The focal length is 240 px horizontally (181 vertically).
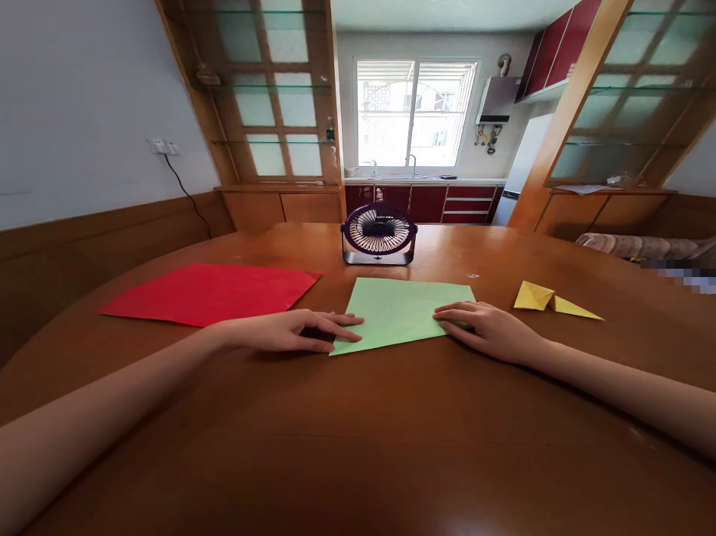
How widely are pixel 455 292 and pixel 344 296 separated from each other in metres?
0.20

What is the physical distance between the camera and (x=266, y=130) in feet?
5.68

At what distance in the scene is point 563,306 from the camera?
0.37 metres

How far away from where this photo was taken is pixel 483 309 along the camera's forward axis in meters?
0.30

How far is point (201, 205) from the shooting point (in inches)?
61.45

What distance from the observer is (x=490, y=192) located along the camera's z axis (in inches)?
121.46

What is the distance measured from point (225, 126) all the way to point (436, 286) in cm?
210.7

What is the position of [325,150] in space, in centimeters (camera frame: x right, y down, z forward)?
(-21.9, -109.5, 172.4)

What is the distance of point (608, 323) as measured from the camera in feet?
1.13

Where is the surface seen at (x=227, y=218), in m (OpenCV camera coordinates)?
(-0.973, -0.490, 1.882)

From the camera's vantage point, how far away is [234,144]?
177.7cm

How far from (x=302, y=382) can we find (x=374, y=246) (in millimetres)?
367

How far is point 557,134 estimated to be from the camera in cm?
151.9

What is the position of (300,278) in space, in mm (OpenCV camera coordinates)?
(-112, 29, 488)

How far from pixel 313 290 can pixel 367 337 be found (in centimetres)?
17.0

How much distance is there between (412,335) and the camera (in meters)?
0.32

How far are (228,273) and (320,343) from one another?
33.4cm
